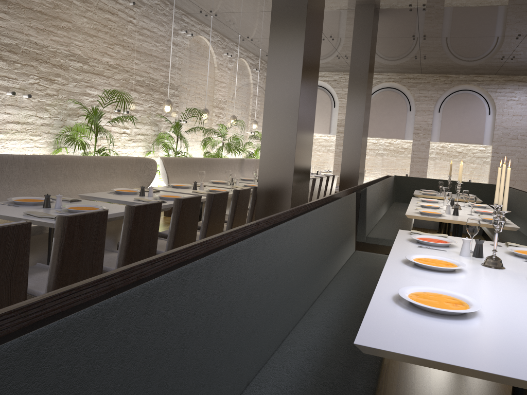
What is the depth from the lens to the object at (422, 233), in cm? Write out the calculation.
Edge pixels: (410, 232), (448, 235)
Physical span across the line of sight ≈ 30.0 cm
Span in pixels = sqrt((448 - 410)^2 + (235 - 232)^2) = 38 px
Focal length ≈ 460 px
Distance = focal length * physical span / span in pixels = 460 * 30.0 / 38 = 363.2 cm
